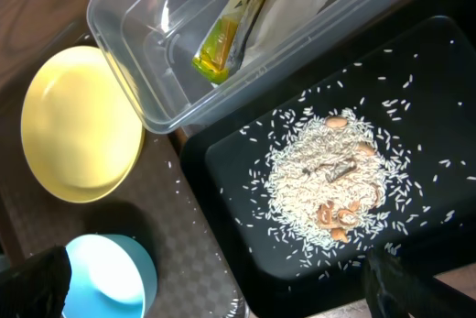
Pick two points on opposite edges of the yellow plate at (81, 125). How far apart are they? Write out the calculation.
Physical size: about 18.0 cm
Opposite edges: (42, 68), (111, 190)
Size in pixels = sqrt((111 - 42)^2 + (190 - 68)^2) = 140 px
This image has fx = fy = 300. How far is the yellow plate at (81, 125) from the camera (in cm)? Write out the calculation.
Depth = focal length * physical size / size in pixels = 300 * 18.0 / 140 = 38.6 cm
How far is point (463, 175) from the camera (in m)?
0.236
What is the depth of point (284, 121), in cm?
28.5
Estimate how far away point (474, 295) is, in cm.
23.8
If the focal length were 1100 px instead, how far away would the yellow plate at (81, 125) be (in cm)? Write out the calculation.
Depth = focal length * physical size / size in pixels = 1100 * 18.0 / 140 = 141.4 cm
